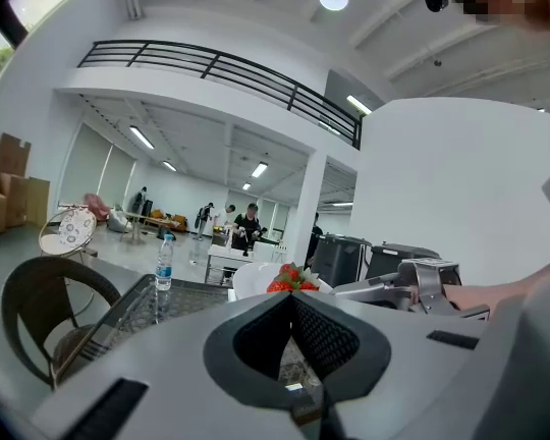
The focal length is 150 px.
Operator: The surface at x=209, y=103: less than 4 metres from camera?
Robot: Yes.
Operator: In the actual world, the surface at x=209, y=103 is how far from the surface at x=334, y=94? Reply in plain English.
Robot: Looks like 3.35 metres.
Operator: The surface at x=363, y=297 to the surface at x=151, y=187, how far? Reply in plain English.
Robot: ~6.57 metres
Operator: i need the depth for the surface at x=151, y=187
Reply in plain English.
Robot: Close to 4.72 metres.
